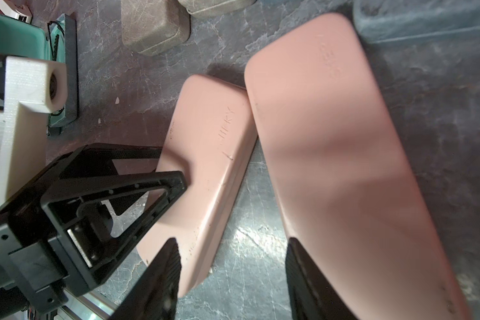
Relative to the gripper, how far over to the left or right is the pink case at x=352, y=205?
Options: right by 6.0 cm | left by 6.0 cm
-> right by 6.0 cm
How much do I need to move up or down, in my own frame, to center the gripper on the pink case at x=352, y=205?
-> up by 0.7 cm
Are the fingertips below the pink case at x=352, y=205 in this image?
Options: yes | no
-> yes
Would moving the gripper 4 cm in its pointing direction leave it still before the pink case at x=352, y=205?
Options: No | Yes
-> No
